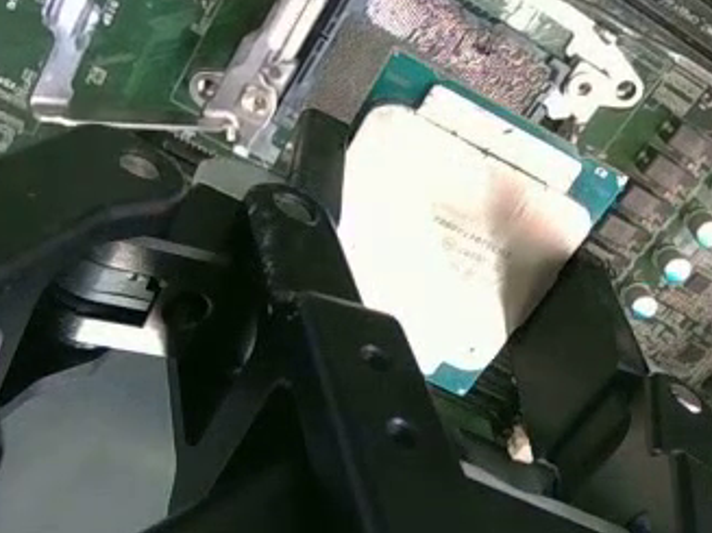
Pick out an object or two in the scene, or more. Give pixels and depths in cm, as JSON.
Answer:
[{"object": "cpu", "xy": [460, 236], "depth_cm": 14.9}, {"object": "socket", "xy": [434, 35], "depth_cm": 21.7}]

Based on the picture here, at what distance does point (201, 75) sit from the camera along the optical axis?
223mm

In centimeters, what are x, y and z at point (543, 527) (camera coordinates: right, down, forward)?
(2.0, 2.7, 8.9)

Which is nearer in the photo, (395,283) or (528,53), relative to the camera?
(395,283)

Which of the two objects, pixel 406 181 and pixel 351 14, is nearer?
pixel 406 181

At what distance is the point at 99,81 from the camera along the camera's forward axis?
224mm

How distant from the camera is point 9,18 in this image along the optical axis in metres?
0.215

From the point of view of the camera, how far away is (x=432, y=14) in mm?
214

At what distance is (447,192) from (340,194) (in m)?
0.024

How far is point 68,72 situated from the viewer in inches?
6.71

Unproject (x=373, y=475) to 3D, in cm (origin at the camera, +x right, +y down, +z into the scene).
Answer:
(0.2, 1.8, 7.4)

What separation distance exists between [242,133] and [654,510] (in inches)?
6.28

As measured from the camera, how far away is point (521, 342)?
157mm

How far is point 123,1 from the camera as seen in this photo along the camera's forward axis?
0.214m

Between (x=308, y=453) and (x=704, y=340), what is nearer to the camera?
(x=308, y=453)

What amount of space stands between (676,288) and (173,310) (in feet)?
0.628

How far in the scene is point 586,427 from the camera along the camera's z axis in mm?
130

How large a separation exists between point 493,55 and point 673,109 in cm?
5.4
